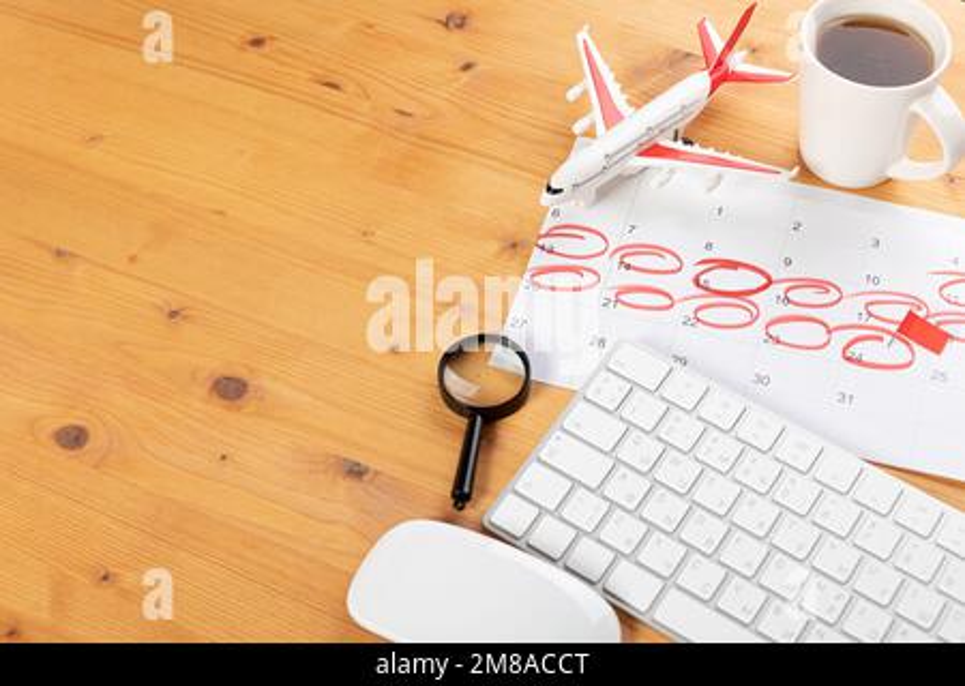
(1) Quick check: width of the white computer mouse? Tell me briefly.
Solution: 0.046m, roughly.
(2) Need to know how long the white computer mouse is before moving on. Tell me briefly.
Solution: 0.112m end to end.
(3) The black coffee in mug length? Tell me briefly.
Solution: Maybe 0.056m.
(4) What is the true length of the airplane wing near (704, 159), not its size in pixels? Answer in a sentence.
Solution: I make the airplane wing near (704, 159) about 0.078m.
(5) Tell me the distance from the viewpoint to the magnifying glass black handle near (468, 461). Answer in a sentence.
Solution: The depth is 0.884m.
